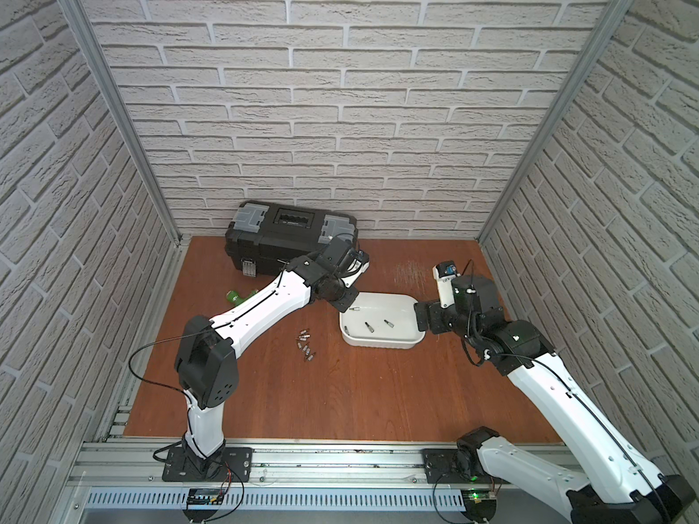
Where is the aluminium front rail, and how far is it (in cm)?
(303, 477), 74.1 cm
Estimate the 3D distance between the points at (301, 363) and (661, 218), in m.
0.846
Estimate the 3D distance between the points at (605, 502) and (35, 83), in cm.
114.1
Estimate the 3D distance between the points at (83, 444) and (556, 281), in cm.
129.7
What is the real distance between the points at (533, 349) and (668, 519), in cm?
21.4
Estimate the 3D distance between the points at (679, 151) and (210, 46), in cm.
98.7
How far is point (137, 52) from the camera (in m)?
0.786
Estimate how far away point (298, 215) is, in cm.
104.4
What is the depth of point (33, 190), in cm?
61.7
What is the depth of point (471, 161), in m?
1.018
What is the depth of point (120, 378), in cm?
93.0
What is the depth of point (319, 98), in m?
0.870
